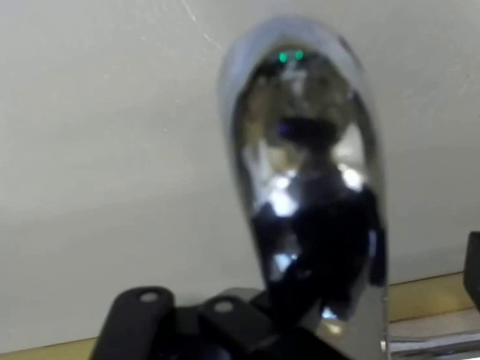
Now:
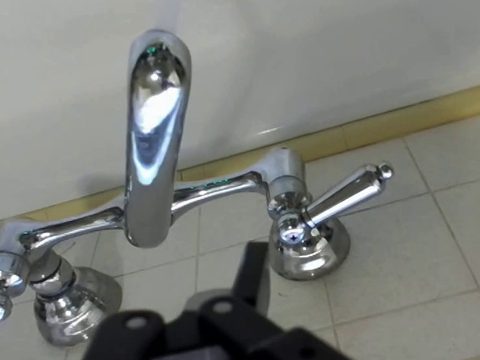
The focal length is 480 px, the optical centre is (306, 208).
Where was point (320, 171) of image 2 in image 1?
out of view
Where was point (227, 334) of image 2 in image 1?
on the gripper
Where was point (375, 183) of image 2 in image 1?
out of view
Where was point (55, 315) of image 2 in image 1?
out of view
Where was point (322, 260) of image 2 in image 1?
out of view
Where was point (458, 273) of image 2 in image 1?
out of view
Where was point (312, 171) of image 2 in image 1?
out of view
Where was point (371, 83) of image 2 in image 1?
out of view
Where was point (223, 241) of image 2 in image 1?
out of view
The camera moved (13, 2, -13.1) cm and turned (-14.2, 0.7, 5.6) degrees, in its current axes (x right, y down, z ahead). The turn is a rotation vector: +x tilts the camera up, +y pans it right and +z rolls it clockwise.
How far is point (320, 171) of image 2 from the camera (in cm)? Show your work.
Same point in image 1: out of view, so can't triangulate
Estimated depth: about 49.3 cm
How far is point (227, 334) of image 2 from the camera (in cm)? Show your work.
Same point in image 1: it moves with the camera, so can't triangulate
Estimated depth: about 10.4 cm
